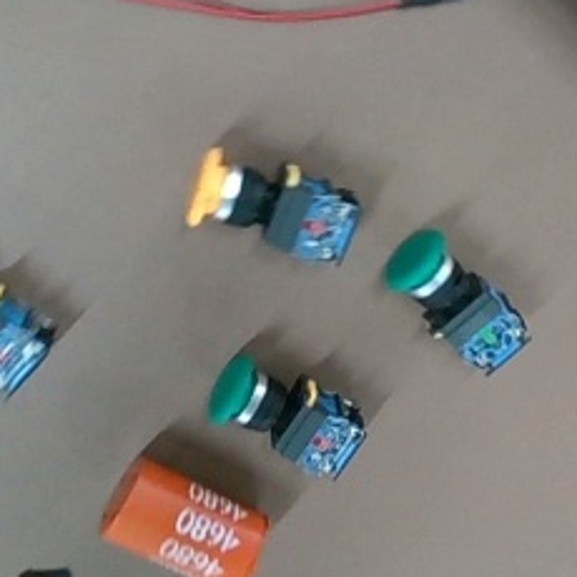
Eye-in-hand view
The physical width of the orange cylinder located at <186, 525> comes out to five centimetres.
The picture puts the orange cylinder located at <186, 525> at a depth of fifty centimetres.
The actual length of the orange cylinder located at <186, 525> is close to nine centimetres.
